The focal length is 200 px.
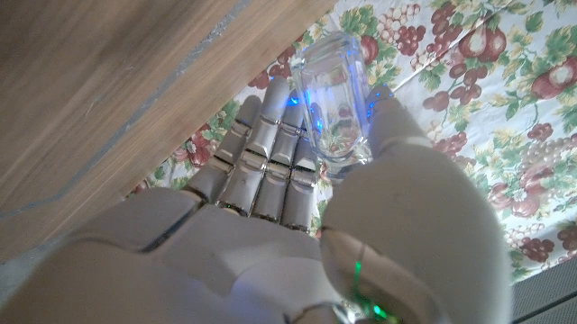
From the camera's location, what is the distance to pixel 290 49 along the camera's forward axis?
0.468 metres

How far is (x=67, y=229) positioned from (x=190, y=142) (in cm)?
31.5

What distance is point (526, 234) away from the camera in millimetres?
528

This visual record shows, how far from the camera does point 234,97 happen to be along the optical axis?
19.55 inches

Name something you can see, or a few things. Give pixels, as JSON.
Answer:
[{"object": "clear glass salt shaker", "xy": [335, 100]}]

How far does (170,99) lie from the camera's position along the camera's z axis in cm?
28.7

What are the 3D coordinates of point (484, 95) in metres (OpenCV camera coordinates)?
(0.431, -0.152, 0.451)

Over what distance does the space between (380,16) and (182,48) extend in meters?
0.426

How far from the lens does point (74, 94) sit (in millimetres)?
169

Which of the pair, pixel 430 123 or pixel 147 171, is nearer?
pixel 430 123

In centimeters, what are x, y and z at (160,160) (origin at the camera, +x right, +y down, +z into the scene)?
(-33.7, -2.0, 51.8)

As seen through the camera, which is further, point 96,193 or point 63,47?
point 96,193

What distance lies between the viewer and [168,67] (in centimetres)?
22.4

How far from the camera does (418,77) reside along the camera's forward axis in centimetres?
45.7

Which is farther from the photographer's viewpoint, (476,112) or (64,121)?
(476,112)

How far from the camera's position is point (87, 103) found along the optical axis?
0.610 feet

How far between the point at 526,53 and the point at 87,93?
0.732 meters

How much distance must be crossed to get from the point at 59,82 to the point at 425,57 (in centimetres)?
58.0
